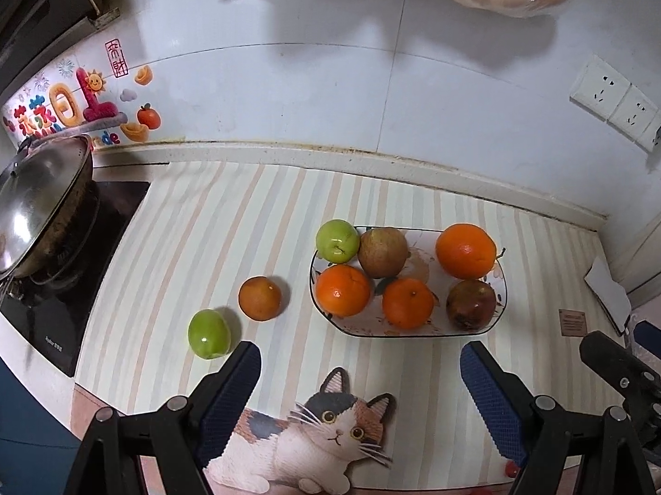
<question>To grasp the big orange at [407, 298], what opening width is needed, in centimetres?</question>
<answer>The big orange at [407, 298]: about 6.4 centimetres.</answer>
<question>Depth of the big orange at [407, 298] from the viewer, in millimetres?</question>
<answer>Estimated at 328 millimetres.</answer>
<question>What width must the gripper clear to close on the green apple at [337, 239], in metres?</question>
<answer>The green apple at [337, 239]: about 0.053 metres.</answer>
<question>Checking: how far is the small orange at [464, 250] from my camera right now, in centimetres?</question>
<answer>34.7 centimetres.</answer>
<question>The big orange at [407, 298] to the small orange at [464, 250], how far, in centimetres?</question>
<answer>About 9.9 centimetres apart.</answer>
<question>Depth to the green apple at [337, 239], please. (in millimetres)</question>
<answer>Depth: 333 millimetres.</answer>
